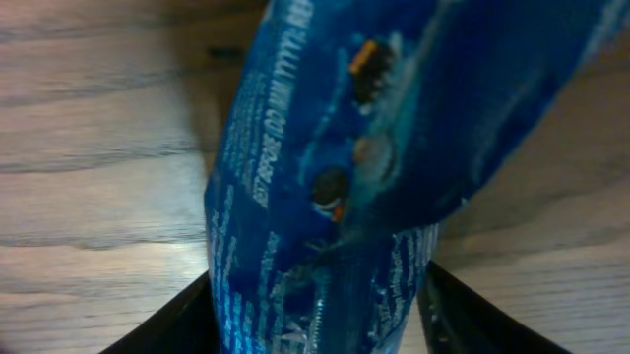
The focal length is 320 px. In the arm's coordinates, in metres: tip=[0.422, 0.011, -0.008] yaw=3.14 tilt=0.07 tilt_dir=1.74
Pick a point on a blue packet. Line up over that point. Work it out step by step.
Blue packet: at (333, 138)
Going straight down, the gripper lands at: (311, 285)
Gap right in the picture ~ 0.003 m
Gap up in the picture ~ 0.056 m
Picture right, in the arm's axes = (cos(yaw), sin(yaw)) = (cos(3.14), sin(3.14)) = (-1.000, 0.002)
Picture up, in the arm's axes = (-sin(yaw), cos(yaw)) = (-0.002, -1.000)
Move = gap right * picture right + gap up * picture up = 0.003 * (-1.000, 0.002) + 0.056 * (-0.002, -1.000) = (-0.003, -0.056) m
Goal = tip + move = (0.422, 0.011) + (-0.003, -0.056) = (0.419, -0.045) m
Distance to move = sqrt((-0.003)**2 + (-0.056)**2) = 0.056 m
Lined up to begin with (within 0.02 m)? 0.056 >= 0.02, so no
